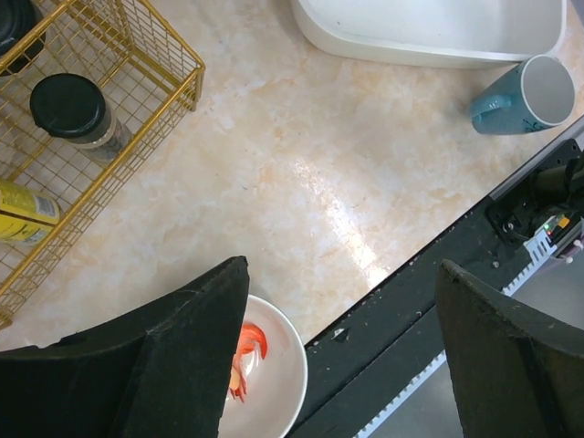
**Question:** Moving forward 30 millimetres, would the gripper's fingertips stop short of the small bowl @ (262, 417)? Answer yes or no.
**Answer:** No

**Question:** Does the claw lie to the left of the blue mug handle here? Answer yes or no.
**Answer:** Yes

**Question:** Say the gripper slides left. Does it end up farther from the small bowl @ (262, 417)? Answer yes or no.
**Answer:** No

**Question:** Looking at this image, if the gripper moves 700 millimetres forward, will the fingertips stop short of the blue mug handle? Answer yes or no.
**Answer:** No

